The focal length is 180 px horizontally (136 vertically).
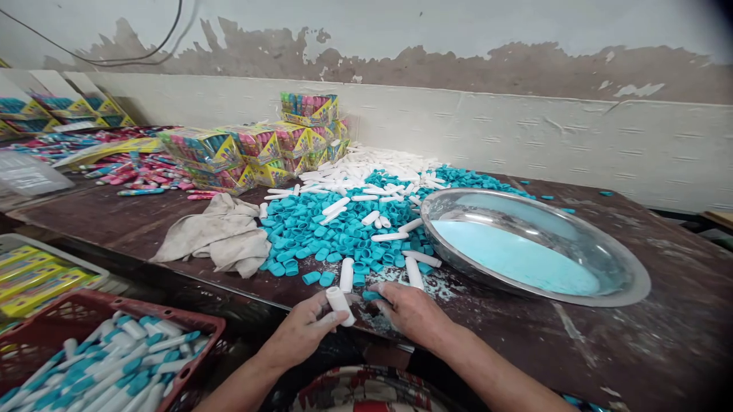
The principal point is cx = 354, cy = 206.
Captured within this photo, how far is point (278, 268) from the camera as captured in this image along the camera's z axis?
34.9 cm

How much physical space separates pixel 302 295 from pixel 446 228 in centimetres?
39.1

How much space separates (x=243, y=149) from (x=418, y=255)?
61.3 centimetres

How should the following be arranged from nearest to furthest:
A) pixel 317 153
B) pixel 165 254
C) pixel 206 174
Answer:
pixel 165 254 → pixel 206 174 → pixel 317 153

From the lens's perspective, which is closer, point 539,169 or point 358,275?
point 358,275

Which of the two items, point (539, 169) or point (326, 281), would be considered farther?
point (539, 169)

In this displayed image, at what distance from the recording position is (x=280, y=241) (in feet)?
1.29

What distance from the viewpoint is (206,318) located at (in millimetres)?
448

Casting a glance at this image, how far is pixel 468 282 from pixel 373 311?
207 mm

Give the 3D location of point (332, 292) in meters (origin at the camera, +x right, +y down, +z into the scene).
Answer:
(-0.030, 0.157, 0.247)

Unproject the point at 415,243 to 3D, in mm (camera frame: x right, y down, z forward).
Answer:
(148, 117, 435)

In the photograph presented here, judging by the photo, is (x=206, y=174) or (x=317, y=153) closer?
(x=206, y=174)

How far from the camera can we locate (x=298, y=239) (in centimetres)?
40.3

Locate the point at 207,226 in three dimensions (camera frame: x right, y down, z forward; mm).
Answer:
(-313, 56, 382)

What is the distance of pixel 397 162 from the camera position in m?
0.80

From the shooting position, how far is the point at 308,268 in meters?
0.37

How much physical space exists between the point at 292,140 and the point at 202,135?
230 millimetres

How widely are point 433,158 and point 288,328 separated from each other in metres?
0.99

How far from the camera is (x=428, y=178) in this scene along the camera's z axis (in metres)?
0.72

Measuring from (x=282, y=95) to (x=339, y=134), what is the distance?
0.28 meters

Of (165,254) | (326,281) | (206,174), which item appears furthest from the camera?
(206,174)

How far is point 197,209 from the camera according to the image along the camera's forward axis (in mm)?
525

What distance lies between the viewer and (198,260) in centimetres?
37.2
